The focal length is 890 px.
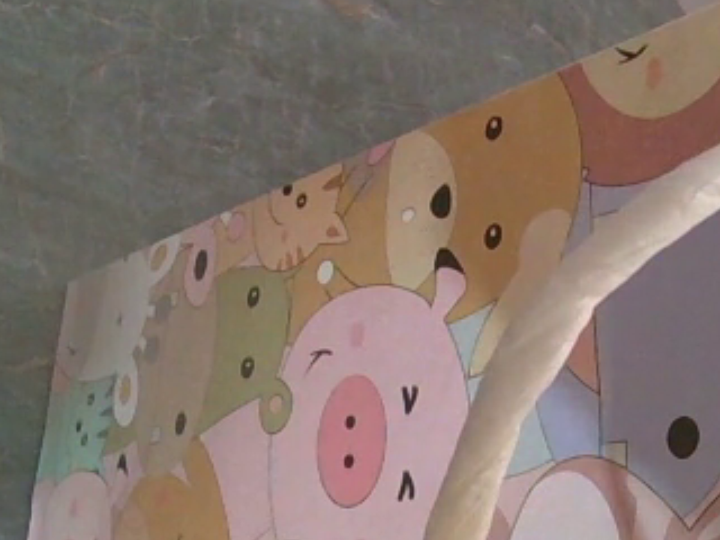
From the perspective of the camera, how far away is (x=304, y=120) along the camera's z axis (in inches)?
15.88

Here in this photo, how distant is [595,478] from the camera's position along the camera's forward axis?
0.421 ft

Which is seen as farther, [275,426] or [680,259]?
[275,426]

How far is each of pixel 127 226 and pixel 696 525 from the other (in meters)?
0.261

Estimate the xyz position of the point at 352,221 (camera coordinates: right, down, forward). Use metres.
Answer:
(-0.001, -0.010, 0.191)

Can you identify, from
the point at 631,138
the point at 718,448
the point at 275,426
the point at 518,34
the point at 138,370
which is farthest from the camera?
the point at 518,34

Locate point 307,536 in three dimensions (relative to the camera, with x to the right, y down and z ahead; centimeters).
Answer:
(-1.1, 5.3, 17.4)

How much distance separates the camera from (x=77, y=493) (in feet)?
0.871

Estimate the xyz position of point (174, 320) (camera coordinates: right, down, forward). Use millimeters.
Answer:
(-49, 14, 242)

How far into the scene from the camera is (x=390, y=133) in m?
0.440

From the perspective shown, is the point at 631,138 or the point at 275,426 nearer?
the point at 631,138

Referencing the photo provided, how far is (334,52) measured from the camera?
0.424 meters

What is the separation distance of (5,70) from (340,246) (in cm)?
18.1

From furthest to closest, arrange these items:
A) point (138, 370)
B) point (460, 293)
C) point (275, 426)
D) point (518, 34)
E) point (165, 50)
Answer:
point (518, 34) → point (165, 50) → point (138, 370) → point (275, 426) → point (460, 293)

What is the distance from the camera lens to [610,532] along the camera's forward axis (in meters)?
0.124

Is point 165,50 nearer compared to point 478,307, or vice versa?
point 478,307

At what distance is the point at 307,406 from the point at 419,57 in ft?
1.031

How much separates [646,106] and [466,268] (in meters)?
0.042

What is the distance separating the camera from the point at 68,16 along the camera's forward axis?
1.107 feet

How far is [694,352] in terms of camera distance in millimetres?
122

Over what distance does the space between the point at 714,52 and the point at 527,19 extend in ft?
1.395

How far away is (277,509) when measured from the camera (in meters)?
0.183

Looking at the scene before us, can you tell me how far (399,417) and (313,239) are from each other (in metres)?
0.053
